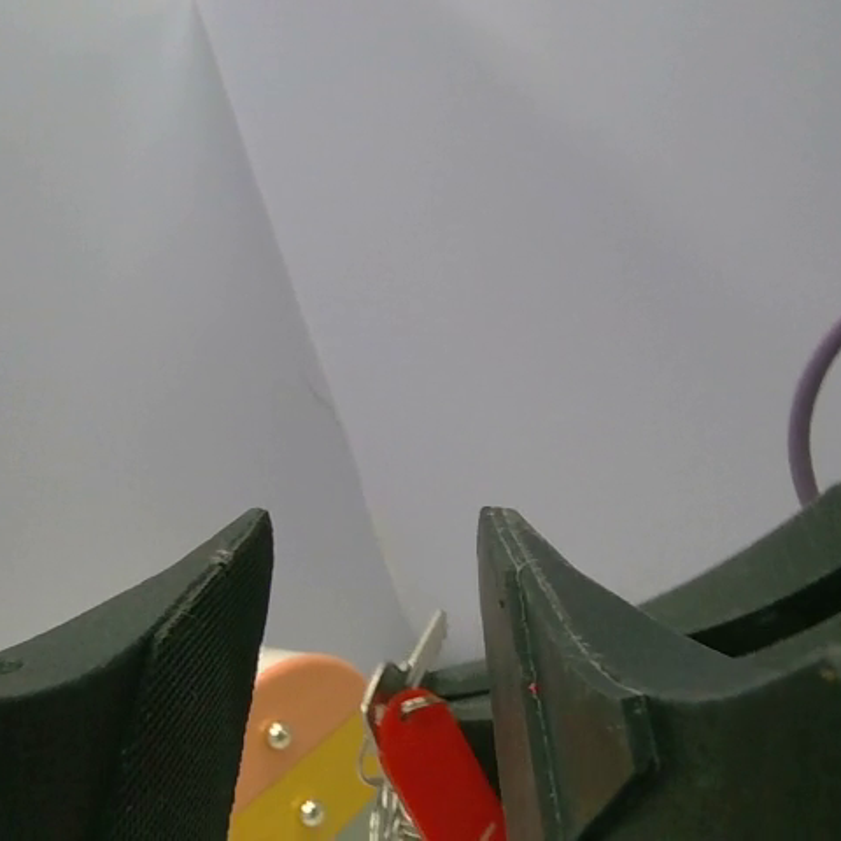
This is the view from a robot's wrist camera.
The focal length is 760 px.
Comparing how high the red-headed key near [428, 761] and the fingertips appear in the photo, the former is lower.
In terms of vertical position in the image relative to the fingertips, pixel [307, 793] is further down.
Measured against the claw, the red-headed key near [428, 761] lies right.
